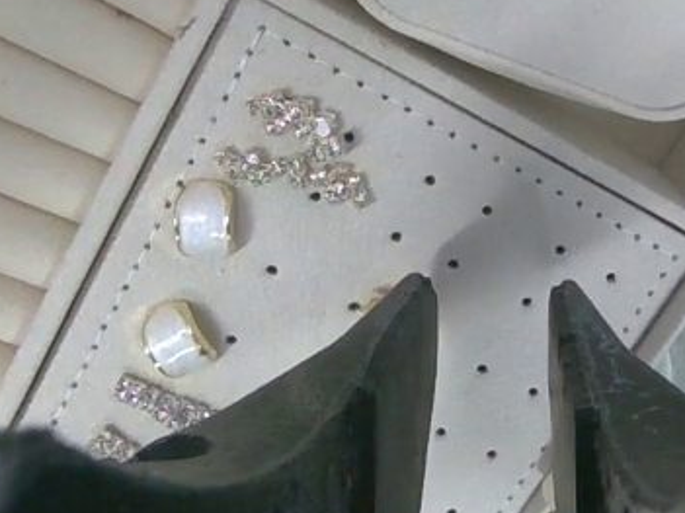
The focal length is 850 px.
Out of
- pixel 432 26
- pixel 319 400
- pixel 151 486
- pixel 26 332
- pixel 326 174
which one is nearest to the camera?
pixel 151 486

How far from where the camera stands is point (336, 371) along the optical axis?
10.1 cm

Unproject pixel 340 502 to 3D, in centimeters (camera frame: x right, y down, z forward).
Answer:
(0.0, 2.1, 7.6)

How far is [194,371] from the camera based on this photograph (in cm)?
16.6

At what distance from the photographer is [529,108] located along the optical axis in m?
0.148

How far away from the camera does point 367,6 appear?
0.423 ft

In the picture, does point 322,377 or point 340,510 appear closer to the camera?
point 340,510

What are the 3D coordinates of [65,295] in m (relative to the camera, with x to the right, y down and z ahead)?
(-0.046, 0.006, 0.159)

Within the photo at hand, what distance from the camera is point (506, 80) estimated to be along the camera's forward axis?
0.151 m

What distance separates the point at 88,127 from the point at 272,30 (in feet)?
0.124

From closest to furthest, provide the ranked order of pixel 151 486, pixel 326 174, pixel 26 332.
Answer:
pixel 151 486
pixel 326 174
pixel 26 332

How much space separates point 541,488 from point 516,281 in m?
0.048

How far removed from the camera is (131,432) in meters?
0.171

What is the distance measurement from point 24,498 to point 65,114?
4.97 inches

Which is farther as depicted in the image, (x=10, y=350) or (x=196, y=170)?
(x=10, y=350)

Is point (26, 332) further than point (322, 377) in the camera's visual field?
Yes

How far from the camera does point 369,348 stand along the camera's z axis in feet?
0.348

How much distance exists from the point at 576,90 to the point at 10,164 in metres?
0.097

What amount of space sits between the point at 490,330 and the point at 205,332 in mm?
52

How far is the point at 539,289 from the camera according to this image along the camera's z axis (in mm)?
158

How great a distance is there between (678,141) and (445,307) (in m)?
0.065

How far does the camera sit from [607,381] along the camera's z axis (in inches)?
3.60

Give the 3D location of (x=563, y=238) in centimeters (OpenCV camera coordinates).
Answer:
(4.1, -0.3, 15.4)
